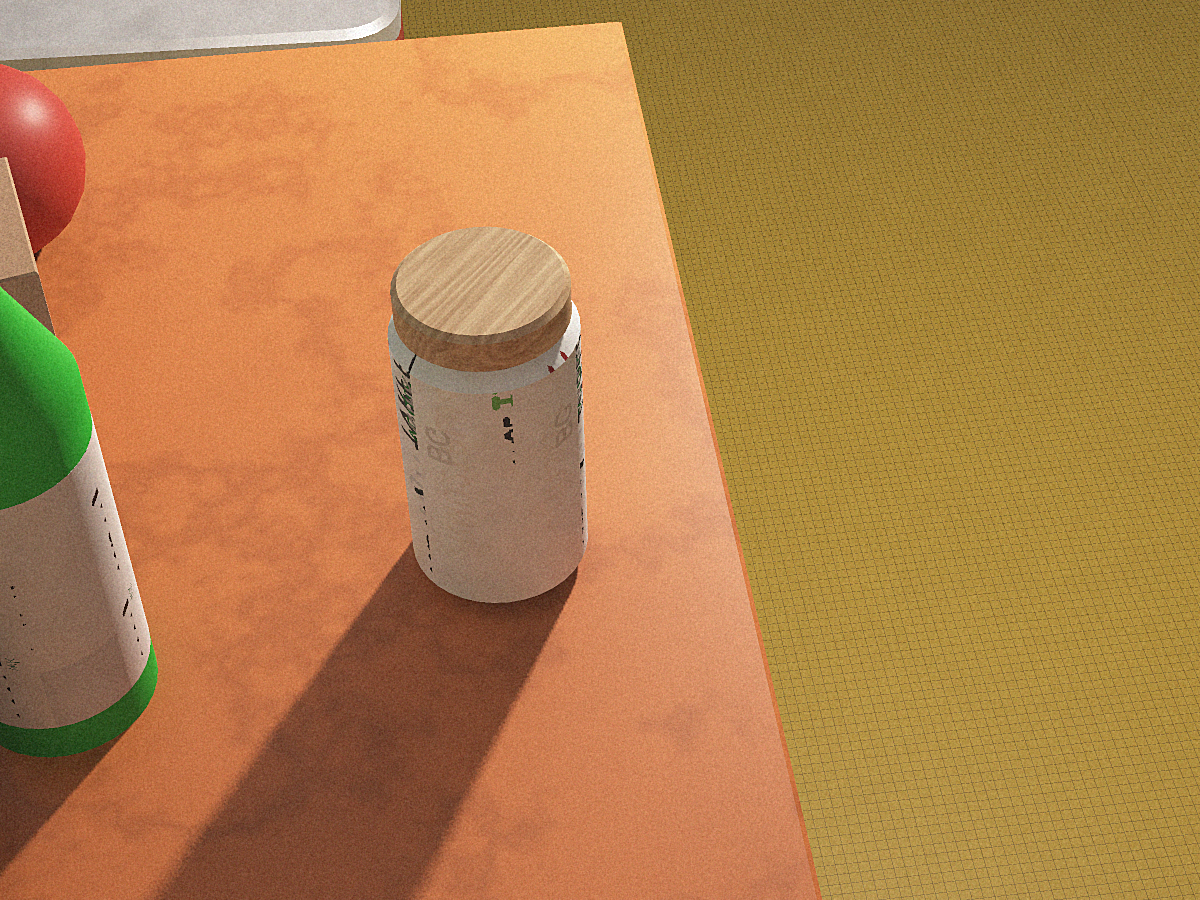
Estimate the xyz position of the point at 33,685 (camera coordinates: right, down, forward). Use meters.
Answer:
(-0.176, 0.073, 0.641)

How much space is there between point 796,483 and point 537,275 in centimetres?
123.9

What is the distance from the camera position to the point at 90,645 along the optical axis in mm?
640

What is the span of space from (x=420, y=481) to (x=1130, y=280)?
4.944 ft

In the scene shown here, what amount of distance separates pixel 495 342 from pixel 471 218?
24.7 centimetres

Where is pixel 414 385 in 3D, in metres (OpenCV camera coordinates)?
(-0.058, -0.020, 0.642)

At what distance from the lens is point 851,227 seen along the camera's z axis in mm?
2120

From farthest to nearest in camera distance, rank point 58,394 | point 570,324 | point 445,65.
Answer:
point 445,65, point 570,324, point 58,394

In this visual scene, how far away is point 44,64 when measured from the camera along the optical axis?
156.7 cm

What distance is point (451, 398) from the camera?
63.6 centimetres

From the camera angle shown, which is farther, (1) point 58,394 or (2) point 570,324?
(2) point 570,324

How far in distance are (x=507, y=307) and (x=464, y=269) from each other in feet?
0.08

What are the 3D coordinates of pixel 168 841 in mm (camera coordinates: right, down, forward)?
(-134, 122, 642)

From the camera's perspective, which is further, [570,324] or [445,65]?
[445,65]

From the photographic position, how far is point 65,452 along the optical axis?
0.59 meters

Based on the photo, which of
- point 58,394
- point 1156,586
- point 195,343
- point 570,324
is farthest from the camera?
point 1156,586

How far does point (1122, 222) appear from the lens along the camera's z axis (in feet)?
6.95

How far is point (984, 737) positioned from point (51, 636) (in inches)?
45.09

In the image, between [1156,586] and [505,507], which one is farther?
[1156,586]

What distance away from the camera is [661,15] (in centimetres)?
240.5

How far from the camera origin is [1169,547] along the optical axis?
70.75 inches

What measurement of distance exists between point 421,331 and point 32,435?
0.392ft

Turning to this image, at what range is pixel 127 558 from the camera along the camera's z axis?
0.65 m
